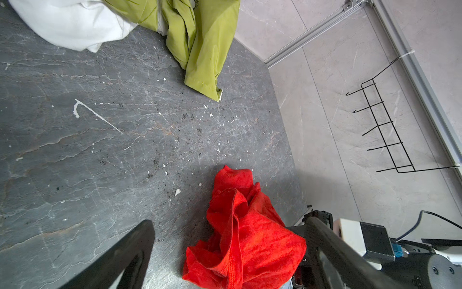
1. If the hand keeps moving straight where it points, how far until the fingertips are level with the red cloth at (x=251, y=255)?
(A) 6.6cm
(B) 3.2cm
A
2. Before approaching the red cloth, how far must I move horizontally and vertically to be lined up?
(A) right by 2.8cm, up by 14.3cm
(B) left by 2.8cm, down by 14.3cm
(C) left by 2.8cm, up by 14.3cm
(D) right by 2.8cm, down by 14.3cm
D
